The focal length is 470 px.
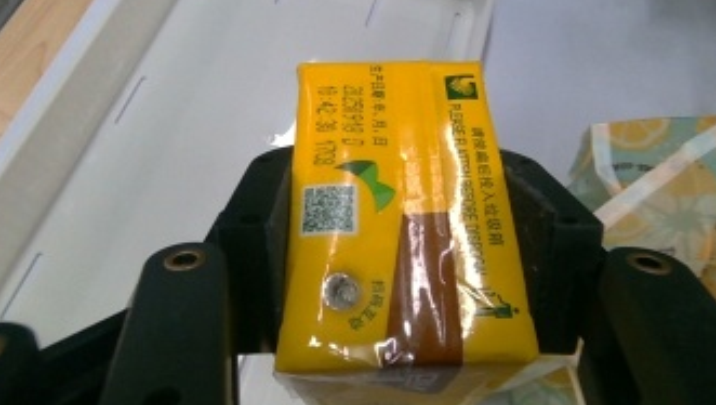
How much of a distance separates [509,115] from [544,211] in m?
0.222

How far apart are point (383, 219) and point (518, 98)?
9.32 inches

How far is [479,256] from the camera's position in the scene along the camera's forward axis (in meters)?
0.087

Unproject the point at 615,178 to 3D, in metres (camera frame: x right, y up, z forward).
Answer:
(0.103, 0.010, 0.186)

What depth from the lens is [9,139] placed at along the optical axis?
0.860 ft

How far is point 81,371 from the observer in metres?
0.069

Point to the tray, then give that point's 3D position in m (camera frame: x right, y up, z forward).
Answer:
(169, 144), at (-0.108, 0.034, 0.269)

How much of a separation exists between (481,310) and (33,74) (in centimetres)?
34.3

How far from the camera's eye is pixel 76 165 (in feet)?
0.852

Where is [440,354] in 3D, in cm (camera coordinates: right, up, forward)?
(1.4, -2.6, 8.0)

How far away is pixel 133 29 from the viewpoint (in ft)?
0.915

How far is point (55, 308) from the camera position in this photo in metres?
0.232

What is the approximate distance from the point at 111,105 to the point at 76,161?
39 millimetres

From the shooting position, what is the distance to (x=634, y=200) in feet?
0.578

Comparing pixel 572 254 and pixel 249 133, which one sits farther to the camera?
pixel 249 133

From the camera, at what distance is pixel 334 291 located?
3.34 inches

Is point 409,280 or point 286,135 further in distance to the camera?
point 286,135

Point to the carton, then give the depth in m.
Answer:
(399, 230), 0.089 m

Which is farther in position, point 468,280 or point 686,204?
point 686,204
